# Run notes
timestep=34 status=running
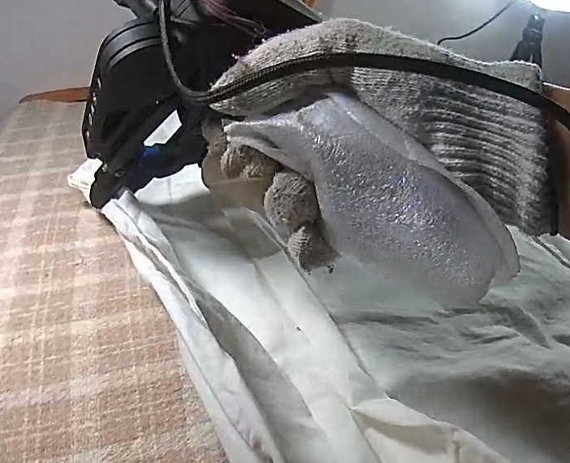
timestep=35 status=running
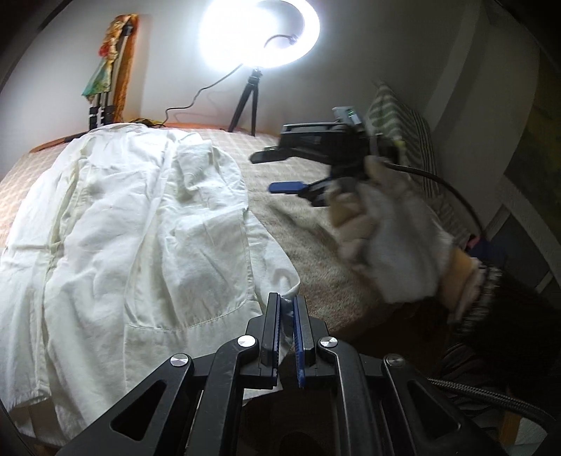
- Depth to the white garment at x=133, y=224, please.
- approx. 19.0 centimetres
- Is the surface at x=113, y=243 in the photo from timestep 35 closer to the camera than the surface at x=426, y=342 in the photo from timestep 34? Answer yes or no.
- yes
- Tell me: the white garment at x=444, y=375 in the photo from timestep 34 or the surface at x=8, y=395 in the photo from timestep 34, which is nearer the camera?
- the surface at x=8, y=395 in the photo from timestep 34
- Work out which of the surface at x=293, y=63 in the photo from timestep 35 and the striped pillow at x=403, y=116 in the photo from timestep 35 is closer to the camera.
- the surface at x=293, y=63 in the photo from timestep 35
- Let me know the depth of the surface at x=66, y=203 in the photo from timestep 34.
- approx. 33.4 centimetres
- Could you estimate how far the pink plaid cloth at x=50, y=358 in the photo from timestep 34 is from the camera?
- approx. 21.8 centimetres
